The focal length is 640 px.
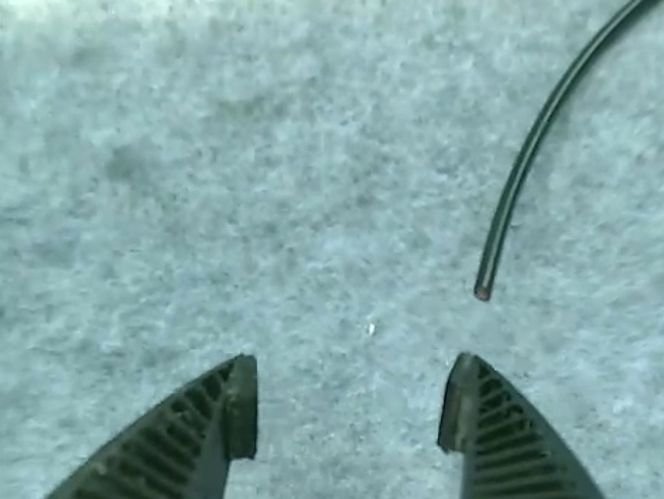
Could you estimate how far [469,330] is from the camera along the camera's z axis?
0.482 ft

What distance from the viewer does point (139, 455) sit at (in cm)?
9.7

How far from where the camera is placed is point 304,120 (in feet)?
0.455

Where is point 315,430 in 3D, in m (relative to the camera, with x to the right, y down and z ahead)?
(-0.004, 0.041, 0.144)

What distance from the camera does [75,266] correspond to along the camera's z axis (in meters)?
0.132

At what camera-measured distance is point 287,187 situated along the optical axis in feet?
0.456

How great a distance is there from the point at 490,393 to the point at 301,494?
2.16 inches

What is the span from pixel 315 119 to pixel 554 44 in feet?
0.185

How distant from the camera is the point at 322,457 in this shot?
0.474 feet

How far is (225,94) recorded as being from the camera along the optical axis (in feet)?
0.445

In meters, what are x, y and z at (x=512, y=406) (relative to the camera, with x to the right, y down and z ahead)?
(0.031, 0.027, 0.110)

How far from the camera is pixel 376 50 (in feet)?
0.459

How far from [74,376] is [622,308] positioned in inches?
4.91

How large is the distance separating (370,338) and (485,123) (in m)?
0.055

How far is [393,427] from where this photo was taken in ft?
0.478

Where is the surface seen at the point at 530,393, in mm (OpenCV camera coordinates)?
(46, 34, 151)

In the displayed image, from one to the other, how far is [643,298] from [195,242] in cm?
10.4

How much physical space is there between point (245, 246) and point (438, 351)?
0.165 ft
